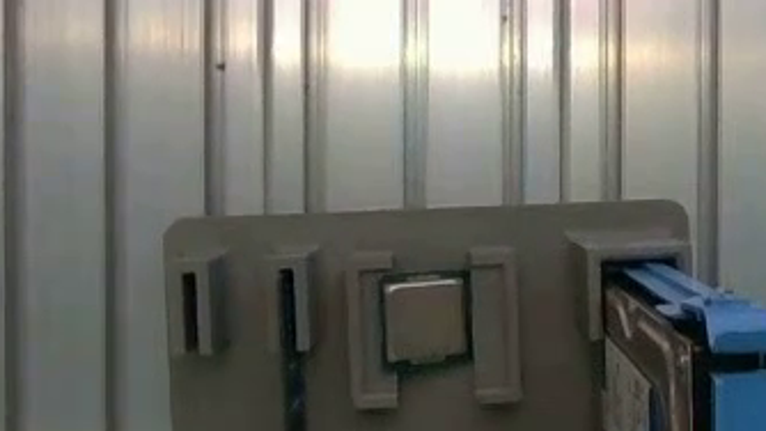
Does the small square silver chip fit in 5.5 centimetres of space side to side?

Yes

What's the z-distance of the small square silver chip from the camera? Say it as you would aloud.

Thirty-five centimetres

